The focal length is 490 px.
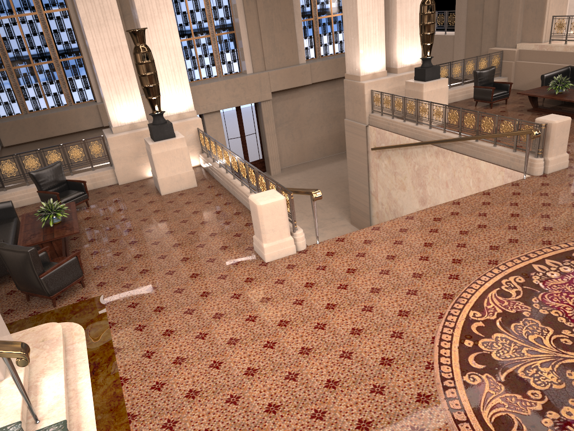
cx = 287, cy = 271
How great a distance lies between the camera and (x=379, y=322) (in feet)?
16.5

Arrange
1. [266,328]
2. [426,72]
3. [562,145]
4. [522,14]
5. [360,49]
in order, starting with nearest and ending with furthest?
1. [266,328]
2. [562,145]
3. [426,72]
4. [360,49]
5. [522,14]

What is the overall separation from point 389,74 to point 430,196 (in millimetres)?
3572

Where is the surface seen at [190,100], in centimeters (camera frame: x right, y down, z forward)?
(-202, -360, 1035)

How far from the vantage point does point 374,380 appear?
14.2ft

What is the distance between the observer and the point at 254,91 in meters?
17.2

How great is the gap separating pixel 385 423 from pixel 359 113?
9.70 metres

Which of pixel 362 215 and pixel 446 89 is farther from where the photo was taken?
pixel 362 215

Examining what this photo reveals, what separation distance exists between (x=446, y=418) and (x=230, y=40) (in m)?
16.5

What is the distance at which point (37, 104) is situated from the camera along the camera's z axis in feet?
51.3

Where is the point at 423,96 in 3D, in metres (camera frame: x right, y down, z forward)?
(2.96, -3.81, 10.71)

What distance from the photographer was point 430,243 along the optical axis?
6.37m

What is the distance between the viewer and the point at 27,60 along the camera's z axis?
15042mm

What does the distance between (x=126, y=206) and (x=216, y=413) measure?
5.84 meters

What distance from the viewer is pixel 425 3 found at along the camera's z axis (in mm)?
10124

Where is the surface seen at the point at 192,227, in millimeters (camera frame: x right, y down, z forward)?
(-1488, -703, 7781)

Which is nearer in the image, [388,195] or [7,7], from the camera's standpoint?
[388,195]

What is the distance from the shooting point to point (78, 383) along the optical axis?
4779 mm

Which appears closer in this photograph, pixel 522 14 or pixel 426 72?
pixel 426 72

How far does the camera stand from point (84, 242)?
7811 mm

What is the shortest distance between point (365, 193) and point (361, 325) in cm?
835

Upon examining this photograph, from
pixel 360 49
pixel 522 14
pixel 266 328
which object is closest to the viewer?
pixel 266 328

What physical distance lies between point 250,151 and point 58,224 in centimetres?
1197
